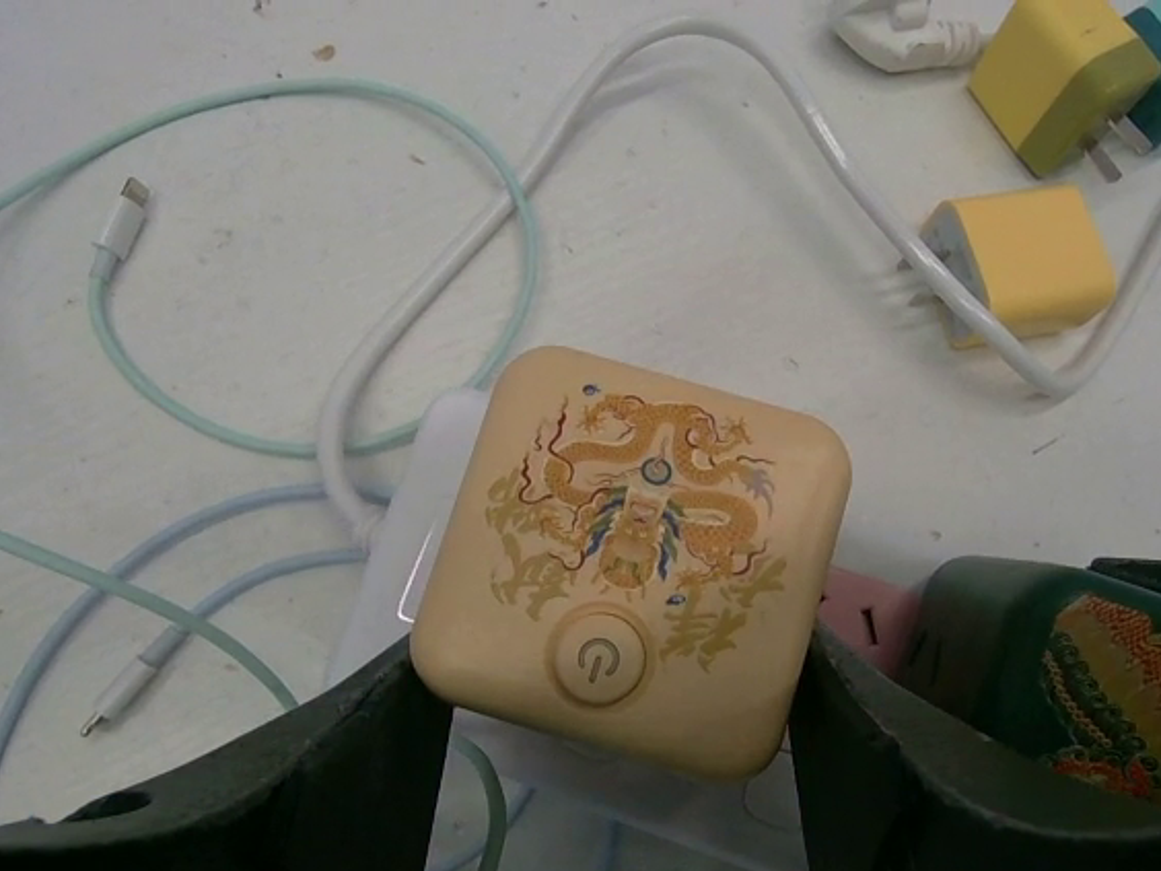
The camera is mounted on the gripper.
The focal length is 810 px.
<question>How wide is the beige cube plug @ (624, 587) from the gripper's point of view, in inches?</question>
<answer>2.1 in</answer>
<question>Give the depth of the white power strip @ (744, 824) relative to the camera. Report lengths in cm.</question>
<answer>16.1 cm</answer>
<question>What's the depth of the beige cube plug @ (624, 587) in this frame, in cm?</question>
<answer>11.1 cm</answer>
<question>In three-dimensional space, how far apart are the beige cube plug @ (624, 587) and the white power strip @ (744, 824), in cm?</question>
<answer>7.6 cm</answer>
